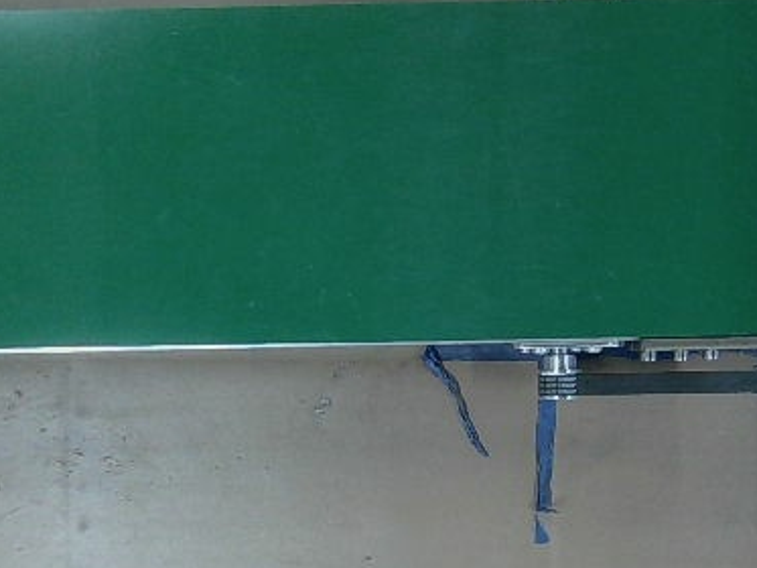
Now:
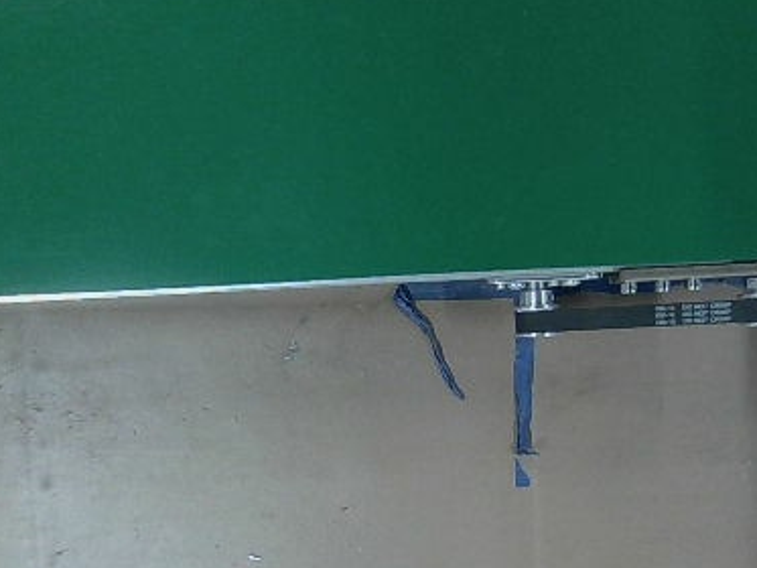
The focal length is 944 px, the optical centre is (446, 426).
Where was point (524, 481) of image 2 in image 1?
[543, 538]
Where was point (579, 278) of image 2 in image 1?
[601, 346]
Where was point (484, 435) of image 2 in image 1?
[505, 491]
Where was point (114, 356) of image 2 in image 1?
[154, 404]
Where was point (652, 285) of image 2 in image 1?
[671, 354]
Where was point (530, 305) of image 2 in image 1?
[554, 369]
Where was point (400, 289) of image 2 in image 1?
[429, 349]
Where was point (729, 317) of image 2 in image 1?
[745, 387]
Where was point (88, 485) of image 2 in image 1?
[122, 528]
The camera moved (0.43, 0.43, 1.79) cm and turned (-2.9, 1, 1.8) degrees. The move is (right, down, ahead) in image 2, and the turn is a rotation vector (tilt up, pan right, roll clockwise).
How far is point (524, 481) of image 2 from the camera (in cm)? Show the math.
Match in image 1: (543, 538)
Lens distortion: small
Corrected for the turn = (543, 538) rotated by (2.9, -1, -1.8) degrees = (529, 487)
Disparity in y = 487 - 481 = 6 px, too small to triangulate
Depth by eye: about 48.5 cm
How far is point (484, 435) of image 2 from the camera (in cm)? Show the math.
Match in image 1: (505, 491)
Lens distortion: small
Corrected for the turn = (505, 491) rotated by (2.9, -1, -1.8) degrees = (490, 441)
Disparity in x = 490 - 484 = 6 px, too small to triangulate
Depth by eye: about 48.2 cm
